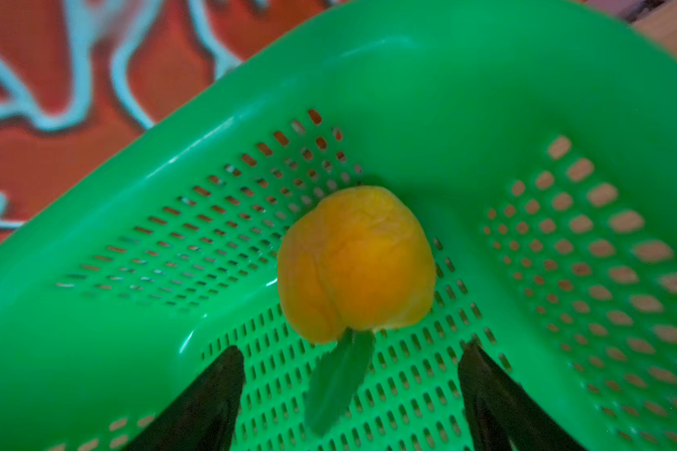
**Question:** Measure the sideways offset of the green basket located at 108,331 from the jaws. Measure in m.
**Answer:** left by 0.128

